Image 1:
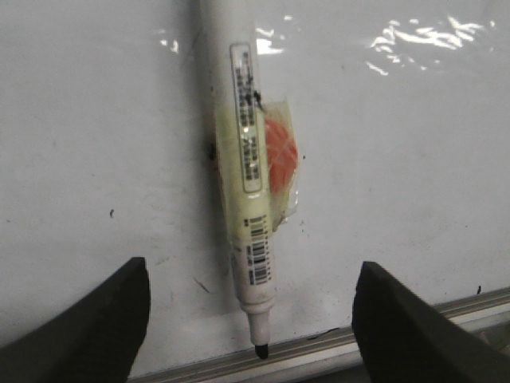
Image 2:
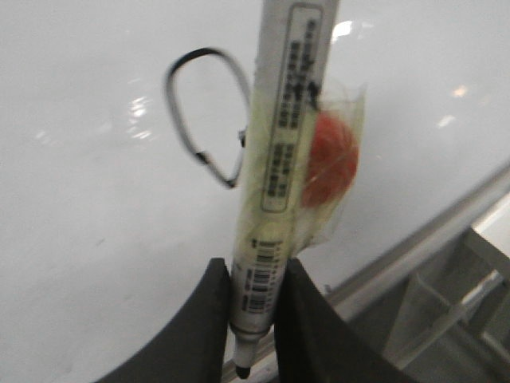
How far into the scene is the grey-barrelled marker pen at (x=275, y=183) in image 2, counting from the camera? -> The grey-barrelled marker pen at (x=275, y=183) in image 2 sits 0.091 m from the camera.
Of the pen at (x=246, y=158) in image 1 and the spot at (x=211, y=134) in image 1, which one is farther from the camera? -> Depth comparison of the spot at (x=211, y=134) in image 1 and the pen at (x=246, y=158) in image 1: the farther is the spot at (x=211, y=134) in image 1.
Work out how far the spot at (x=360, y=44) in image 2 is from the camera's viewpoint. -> The spot at (x=360, y=44) in image 2 has a depth from the camera of 0.230 m.
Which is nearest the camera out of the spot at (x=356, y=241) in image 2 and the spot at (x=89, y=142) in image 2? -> Of the spot at (x=89, y=142) in image 2 and the spot at (x=356, y=241) in image 2, the one nearer the lens is the spot at (x=89, y=142) in image 2.
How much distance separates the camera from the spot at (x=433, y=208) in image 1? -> The z-distance from the camera to the spot at (x=433, y=208) in image 1 is 0.181 m.
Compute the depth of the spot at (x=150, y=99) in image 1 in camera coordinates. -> The spot at (x=150, y=99) in image 1 appears at a camera distance of 0.133 m.
